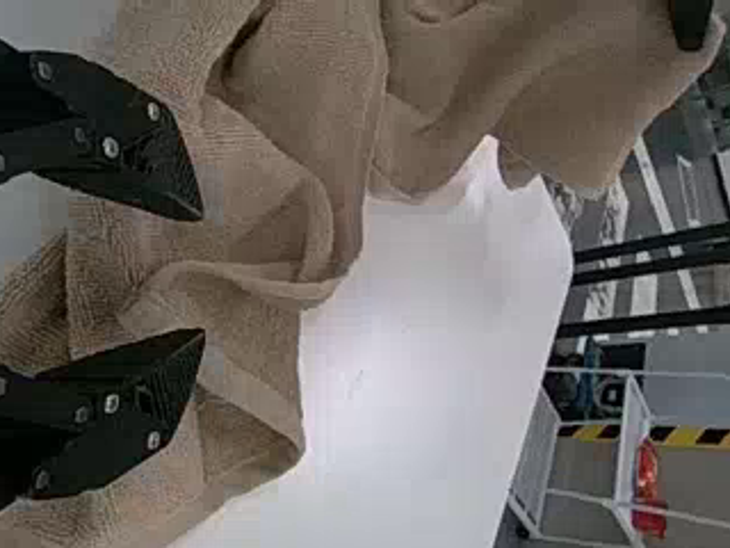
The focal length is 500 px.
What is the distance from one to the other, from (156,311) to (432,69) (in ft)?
0.827

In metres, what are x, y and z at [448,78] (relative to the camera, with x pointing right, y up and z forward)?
(0.061, 0.142, 0.356)

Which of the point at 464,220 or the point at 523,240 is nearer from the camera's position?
the point at 464,220

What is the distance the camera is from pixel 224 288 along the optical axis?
0.248 meters

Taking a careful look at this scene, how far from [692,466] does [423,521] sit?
2000 millimetres

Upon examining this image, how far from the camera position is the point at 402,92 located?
0.362 m

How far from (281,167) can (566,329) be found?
2.044 metres

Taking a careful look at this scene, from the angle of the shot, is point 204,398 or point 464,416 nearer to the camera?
point 204,398

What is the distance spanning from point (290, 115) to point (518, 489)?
198.1 centimetres

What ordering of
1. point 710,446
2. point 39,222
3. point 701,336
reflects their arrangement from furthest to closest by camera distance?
1. point 701,336
2. point 710,446
3. point 39,222

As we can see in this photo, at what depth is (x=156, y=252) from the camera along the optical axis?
23.1cm

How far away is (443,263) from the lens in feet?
1.443

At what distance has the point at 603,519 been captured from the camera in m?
1.876

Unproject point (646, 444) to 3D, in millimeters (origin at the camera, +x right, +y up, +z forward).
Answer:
(1045, -631, 1799)

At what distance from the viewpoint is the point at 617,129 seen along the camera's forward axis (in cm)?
35.0

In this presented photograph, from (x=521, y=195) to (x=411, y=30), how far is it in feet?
0.991

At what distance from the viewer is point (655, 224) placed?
16.119 feet

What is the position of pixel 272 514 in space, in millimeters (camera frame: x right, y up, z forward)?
(-50, -130, 269)

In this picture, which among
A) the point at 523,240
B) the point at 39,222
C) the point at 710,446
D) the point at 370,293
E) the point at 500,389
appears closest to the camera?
the point at 39,222

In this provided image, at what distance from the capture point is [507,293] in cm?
51.7

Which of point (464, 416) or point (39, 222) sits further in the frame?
point (464, 416)

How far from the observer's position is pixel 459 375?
424 mm
